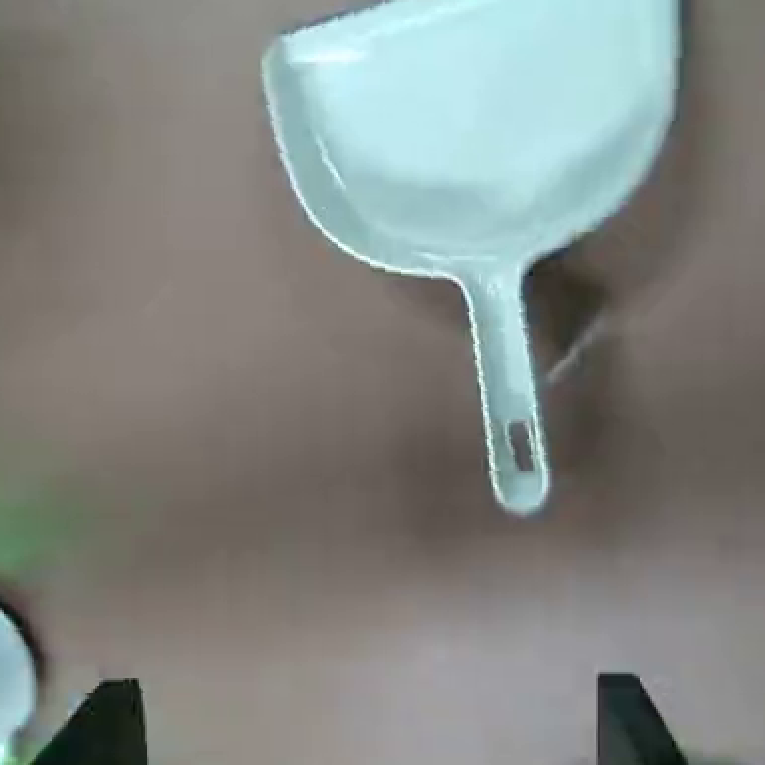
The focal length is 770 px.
Operator: Gripper needs to face the dustpan at <463, 124>. What's the shift across and up/down? (Unit: cm) Round it.
Robot: Right by 3 cm and up by 19 cm.
Operator: Tell me the along-axis distance from the gripper's tips to the dustpan at <463, 124>. (Unit: cm) Round it.
Robot: ~32 cm.
